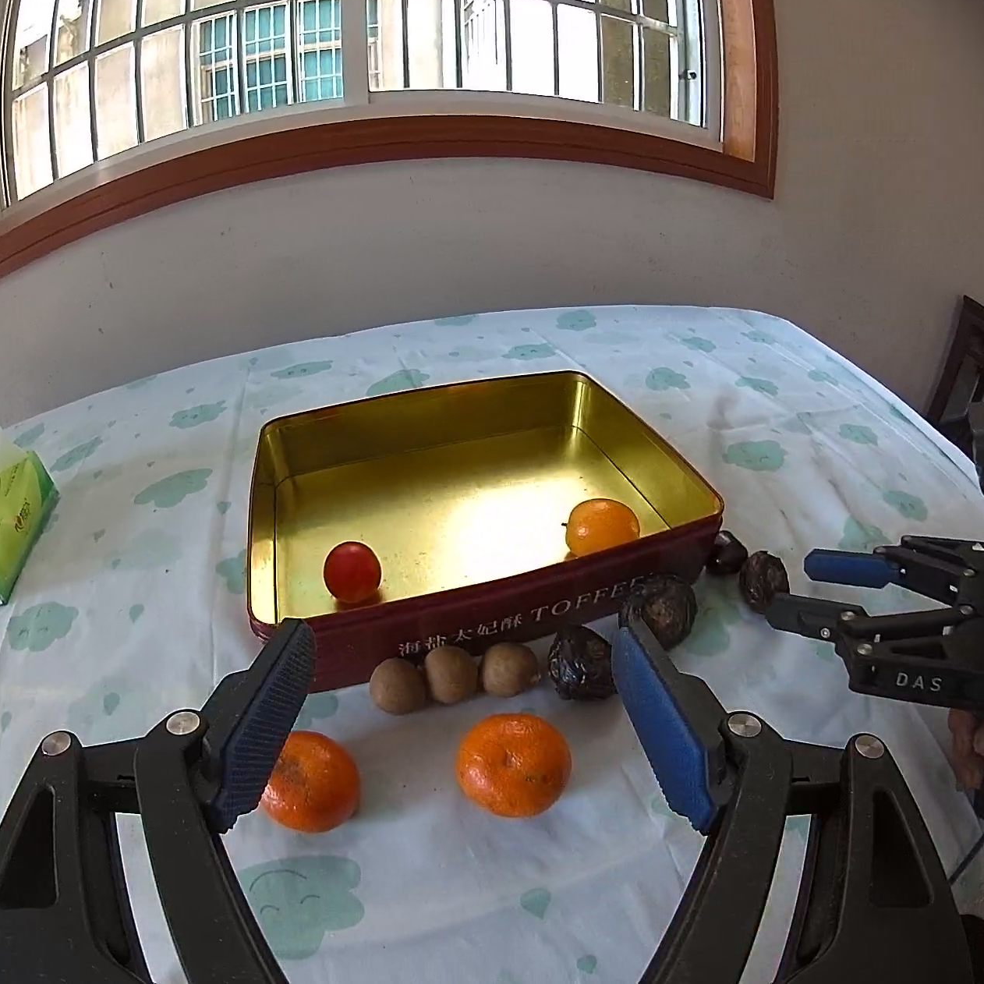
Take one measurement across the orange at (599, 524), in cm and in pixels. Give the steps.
Physical size ≈ 4.1 cm
Endpoints: (565, 534), (635, 514)
Size in pixels = √((635 − 565)² + (534 − 514)²) = 73 px
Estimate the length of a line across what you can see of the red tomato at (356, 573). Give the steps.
Physical size ≈ 3.0 cm
Endpoints: (322, 578), (381, 570)
Size in pixels = √((381 − 322)² + (578 − 570)²) = 60 px
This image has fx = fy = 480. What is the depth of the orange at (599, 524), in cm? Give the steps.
Depth = focal length × physical size ÷ size in pixels = 480 × 4.1 ÷ 73 = 27.0 cm
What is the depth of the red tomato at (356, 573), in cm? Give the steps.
Depth = focal length × physical size ÷ size in pixels = 480 × 3.0 ÷ 60 = 24.0 cm
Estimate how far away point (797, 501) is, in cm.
29.9
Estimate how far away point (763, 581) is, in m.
0.221
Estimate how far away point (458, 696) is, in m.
0.193
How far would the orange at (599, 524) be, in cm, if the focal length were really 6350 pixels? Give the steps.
Depth = focal length × physical size ÷ size in pixels = 6350 × 4.1 ÷ 73 = 356.6 cm
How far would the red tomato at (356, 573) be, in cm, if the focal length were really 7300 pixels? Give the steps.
Depth = focal length × physical size ÷ size in pixels = 7300 × 3.0 ÷ 60 = 365.0 cm
